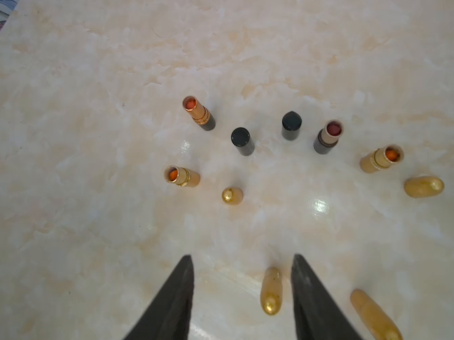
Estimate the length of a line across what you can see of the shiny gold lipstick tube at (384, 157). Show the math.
True size ~ 4.7 cm
Opposite edges: (361, 168), (402, 149)
Apparent size = sqrt((402 - 361)**2 + (168 - 149)**2) = 45 px
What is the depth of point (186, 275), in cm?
8.3
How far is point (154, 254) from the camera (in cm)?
27.1
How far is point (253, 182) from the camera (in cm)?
27.4
